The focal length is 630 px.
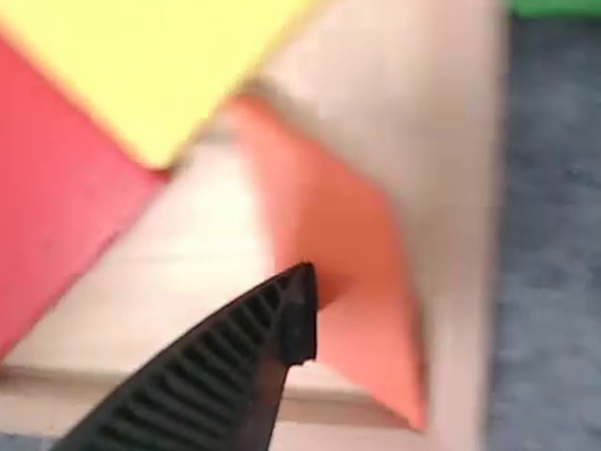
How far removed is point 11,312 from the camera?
0.484 ft

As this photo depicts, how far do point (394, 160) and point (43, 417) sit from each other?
3.93 inches

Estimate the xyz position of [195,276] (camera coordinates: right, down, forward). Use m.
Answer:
(-0.023, 0.011, 0.142)

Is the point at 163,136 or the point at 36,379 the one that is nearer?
the point at 163,136

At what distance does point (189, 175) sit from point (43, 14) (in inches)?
1.66

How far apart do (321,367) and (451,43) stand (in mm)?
75

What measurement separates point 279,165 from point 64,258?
52 mm

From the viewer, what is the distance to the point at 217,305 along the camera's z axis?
0.143 meters

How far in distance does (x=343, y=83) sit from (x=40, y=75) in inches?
2.41

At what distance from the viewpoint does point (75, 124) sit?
0.428 ft

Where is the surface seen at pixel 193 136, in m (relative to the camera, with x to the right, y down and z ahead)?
(-0.022, -0.018, 0.129)

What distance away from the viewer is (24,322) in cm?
14.8

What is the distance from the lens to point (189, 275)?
0.466ft

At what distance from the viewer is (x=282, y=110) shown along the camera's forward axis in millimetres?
127

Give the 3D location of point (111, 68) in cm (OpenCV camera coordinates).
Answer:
(-3.7, -3.1, 12.5)

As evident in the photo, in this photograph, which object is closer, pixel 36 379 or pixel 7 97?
pixel 7 97

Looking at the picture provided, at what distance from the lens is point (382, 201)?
127mm

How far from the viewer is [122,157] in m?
0.131

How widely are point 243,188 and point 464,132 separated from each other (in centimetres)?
4.7

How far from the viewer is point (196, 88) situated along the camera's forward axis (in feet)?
0.405
